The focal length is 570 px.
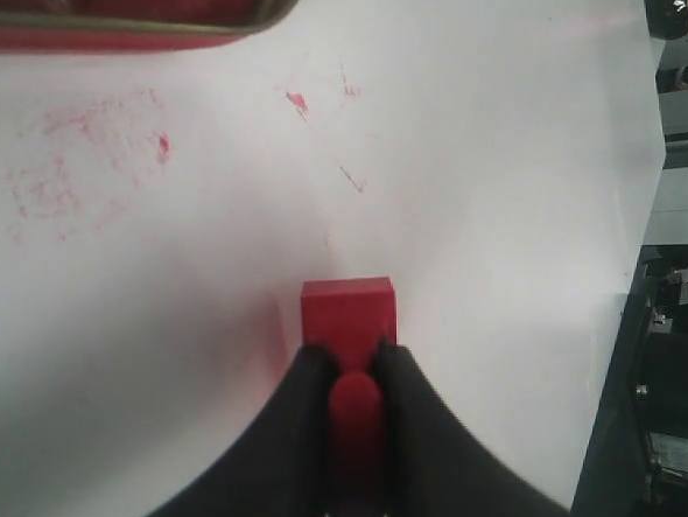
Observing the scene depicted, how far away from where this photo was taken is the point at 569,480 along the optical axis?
1.042ft

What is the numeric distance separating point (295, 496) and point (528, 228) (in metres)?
0.235

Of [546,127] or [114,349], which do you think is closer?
[114,349]

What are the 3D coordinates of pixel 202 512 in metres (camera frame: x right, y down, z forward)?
(-0.016, 0.028, 0.065)

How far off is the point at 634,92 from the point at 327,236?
439 mm

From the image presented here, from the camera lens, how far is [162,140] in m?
0.119

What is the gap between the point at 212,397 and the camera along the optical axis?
0.128 m

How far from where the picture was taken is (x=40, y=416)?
0.328 feet

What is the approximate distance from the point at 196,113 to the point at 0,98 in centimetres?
3.9

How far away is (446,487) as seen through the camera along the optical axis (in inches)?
2.77

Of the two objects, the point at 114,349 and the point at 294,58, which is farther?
the point at 294,58

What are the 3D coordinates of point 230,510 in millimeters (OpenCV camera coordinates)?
(-13, 28, 65)

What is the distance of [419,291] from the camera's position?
0.646 feet

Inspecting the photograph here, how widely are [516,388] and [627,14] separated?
14.85 inches

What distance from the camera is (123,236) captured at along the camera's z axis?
112mm

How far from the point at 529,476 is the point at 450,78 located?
18.3cm

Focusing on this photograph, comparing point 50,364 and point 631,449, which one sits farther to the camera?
point 631,449

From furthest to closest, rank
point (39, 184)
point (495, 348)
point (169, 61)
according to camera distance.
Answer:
point (495, 348), point (169, 61), point (39, 184)

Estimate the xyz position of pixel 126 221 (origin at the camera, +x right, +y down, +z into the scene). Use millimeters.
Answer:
(-42, -7, 113)

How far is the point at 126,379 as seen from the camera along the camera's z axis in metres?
0.112

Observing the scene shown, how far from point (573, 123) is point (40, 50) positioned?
31.3cm

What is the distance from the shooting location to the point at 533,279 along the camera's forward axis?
28.3cm

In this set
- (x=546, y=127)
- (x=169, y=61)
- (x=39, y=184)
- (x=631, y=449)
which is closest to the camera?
(x=39, y=184)
